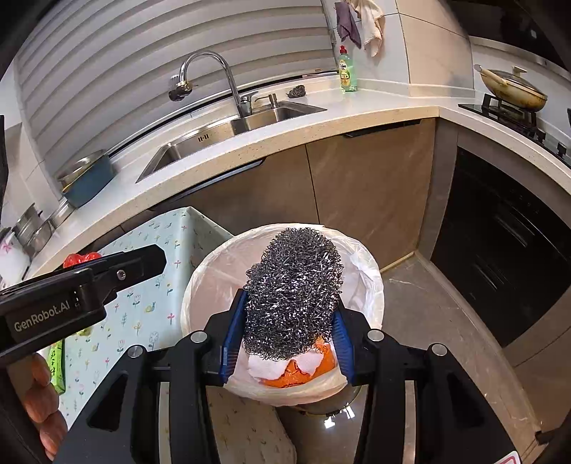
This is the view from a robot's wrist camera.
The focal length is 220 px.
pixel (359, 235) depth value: 76.4 centimeters
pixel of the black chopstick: Can't see any black chopstick
